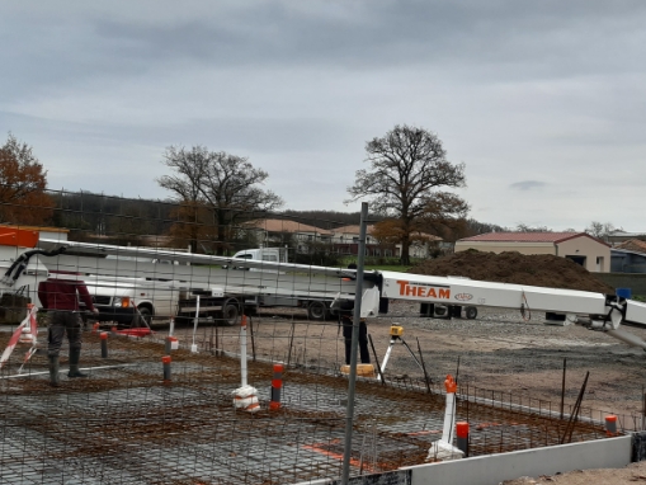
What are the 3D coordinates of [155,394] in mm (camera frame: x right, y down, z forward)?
(-2007, 1848, 10354)

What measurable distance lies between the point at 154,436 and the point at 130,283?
1504 millimetres

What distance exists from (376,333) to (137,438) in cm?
1417

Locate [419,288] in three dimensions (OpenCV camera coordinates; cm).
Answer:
(122, 59, 1046)

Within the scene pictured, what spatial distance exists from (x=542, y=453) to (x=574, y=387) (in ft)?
20.7

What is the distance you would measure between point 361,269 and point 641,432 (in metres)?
4.61

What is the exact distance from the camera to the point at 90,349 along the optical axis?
14.2 metres

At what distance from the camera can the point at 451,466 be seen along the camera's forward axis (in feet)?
21.9

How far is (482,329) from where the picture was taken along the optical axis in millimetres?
23353

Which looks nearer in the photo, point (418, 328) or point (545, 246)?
point (418, 328)

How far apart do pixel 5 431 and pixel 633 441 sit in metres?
6.09

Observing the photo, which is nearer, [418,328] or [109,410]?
[109,410]

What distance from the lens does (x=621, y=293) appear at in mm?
13103

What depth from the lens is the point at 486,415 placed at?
30.7 ft

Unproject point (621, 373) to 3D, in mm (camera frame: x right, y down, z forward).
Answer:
(5609, 2474, 15122)

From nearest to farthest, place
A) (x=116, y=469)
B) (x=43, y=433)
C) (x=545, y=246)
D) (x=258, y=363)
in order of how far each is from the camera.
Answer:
(x=116, y=469)
(x=43, y=433)
(x=258, y=363)
(x=545, y=246)

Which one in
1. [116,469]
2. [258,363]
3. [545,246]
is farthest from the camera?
[545,246]

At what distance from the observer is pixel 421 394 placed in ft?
36.0

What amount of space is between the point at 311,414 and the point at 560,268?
31.1 m

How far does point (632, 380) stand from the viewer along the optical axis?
1429 cm

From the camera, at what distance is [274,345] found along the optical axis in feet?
58.3

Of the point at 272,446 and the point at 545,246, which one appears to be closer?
the point at 272,446

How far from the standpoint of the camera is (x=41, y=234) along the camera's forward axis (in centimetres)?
753
